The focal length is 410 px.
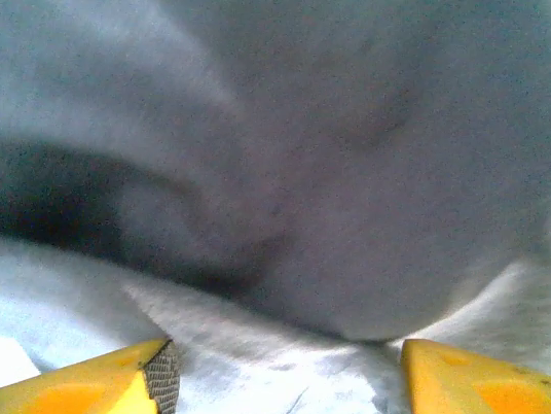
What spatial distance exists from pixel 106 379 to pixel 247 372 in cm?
3.5

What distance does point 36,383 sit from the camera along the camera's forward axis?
2.81 inches

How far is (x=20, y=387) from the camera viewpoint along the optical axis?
0.07 m

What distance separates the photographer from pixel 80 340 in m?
0.09

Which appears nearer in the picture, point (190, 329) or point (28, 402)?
point (28, 402)

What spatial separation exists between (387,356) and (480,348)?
2.4cm

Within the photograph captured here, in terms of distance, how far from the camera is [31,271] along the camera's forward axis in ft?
0.29

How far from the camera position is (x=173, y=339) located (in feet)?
0.31

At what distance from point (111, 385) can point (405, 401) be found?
60 mm

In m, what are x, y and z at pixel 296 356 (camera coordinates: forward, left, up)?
(0.096, -0.005, -0.036)

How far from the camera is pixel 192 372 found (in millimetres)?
96

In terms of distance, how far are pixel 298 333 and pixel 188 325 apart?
0.085 ft

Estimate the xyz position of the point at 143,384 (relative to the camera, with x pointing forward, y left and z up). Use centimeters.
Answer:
(7.5, 2.4, -3.3)

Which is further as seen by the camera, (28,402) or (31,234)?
(31,234)

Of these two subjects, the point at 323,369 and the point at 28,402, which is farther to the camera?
the point at 323,369

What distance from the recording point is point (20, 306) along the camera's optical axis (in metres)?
0.09

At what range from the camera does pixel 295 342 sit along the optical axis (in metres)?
0.10

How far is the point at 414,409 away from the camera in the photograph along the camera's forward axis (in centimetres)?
8.4

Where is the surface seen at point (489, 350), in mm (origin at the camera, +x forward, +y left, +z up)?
(94, -51, -34)
